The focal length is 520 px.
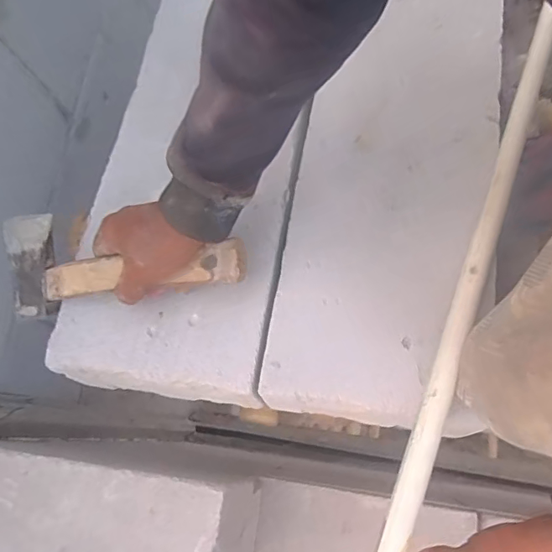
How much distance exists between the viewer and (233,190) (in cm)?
39.3

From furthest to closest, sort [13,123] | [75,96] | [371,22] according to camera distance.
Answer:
1. [75,96]
2. [13,123]
3. [371,22]

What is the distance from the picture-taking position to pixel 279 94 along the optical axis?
13.39 inches

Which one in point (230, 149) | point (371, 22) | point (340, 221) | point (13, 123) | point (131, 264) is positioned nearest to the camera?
point (371, 22)

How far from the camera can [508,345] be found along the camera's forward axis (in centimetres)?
35.7

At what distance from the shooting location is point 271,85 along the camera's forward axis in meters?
0.331

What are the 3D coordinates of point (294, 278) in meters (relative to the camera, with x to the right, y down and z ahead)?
(0.017, 0.003, 0.488)

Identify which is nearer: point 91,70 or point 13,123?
point 13,123

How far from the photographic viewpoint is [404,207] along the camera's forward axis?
50.4cm

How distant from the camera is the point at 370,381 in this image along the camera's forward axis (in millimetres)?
446

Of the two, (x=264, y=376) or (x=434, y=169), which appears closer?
(x=264, y=376)

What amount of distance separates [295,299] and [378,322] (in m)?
0.079

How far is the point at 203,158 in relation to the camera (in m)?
0.367

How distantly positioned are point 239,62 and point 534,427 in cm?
30.8

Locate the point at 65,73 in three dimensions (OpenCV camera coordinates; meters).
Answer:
(-0.301, -0.291, 0.756)

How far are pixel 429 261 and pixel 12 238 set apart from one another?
15.33 inches

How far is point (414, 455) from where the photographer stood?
37.8cm

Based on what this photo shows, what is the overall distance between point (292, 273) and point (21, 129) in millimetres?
442

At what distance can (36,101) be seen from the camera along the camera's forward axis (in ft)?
2.298

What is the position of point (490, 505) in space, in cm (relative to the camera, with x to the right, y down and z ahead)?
(25.9, 27.7, 61.6)

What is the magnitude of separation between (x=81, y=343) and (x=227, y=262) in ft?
0.537

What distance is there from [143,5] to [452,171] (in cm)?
74.3
